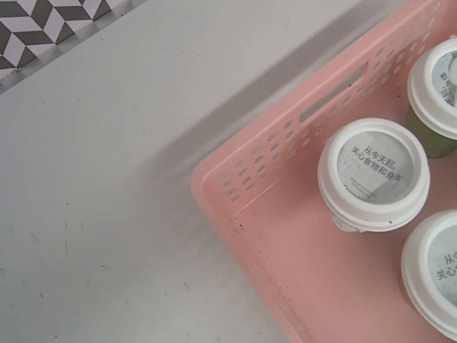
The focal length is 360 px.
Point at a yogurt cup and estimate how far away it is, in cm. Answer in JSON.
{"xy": [373, 166], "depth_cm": 24.2}
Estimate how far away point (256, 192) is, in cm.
31.1
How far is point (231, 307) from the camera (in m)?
0.287
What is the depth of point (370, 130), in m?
0.246
